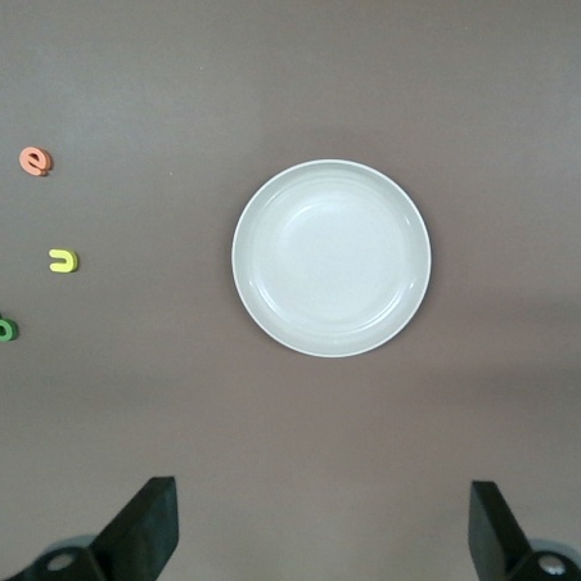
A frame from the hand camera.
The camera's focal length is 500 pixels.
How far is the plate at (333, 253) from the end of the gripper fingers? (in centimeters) 36.8 centimeters
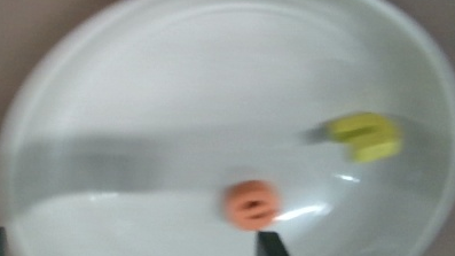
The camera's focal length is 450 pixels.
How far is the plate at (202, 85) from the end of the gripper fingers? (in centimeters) 6.8 centimeters
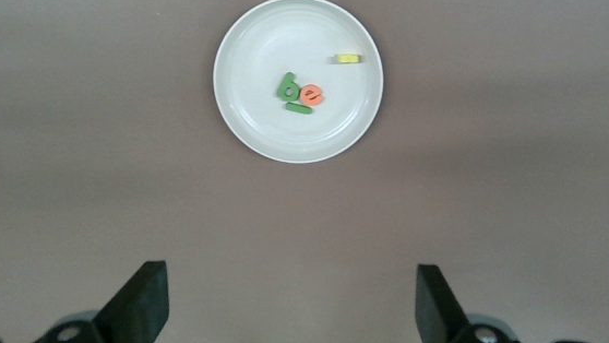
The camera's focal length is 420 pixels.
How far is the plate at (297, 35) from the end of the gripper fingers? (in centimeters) 36.9 centimeters
